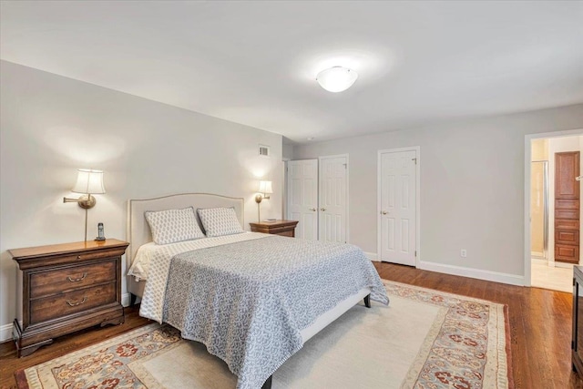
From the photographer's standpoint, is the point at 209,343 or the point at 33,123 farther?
the point at 33,123

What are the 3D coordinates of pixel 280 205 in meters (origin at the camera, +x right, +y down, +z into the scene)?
(-0.22, 0.21, 5.29)

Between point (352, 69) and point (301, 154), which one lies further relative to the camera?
point (301, 154)

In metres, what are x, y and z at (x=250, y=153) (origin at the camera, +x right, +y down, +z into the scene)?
(-0.70, -0.69, 4.65)

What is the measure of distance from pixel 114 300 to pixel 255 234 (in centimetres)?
172

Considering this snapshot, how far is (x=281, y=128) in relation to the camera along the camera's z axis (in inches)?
189

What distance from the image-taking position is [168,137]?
3520mm

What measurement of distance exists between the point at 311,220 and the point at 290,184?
992mm

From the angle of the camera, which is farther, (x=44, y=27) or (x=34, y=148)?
(x=34, y=148)

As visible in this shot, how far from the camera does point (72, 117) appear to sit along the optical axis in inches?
108

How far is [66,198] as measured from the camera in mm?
2684

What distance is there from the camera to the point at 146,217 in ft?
10.4

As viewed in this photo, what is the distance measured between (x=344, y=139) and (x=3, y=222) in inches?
196

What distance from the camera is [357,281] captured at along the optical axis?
108 inches

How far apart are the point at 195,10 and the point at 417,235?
442 centimetres

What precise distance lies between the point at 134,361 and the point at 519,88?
442 cm

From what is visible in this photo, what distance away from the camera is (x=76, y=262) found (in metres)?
2.40

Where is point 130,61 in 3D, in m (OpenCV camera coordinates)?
(-1.39, -1.15, 2.37)

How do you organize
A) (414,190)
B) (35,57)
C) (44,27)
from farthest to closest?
(414,190)
(35,57)
(44,27)

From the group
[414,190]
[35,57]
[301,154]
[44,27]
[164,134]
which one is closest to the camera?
[44,27]

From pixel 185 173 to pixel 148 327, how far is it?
190cm

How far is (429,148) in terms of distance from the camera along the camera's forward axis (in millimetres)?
4547

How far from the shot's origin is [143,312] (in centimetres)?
256
